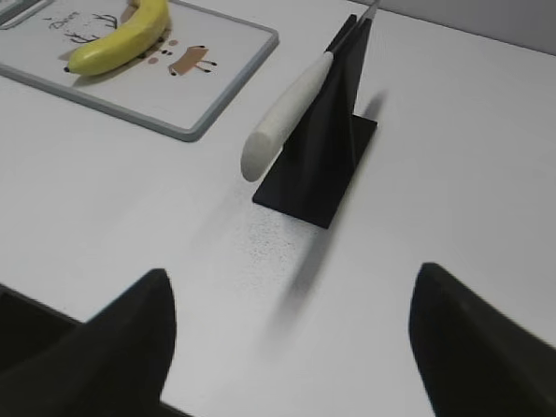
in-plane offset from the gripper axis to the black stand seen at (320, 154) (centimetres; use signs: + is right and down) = 3, 5
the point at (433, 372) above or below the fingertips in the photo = below
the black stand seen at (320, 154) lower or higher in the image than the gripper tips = higher
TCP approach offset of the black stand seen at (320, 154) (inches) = 12
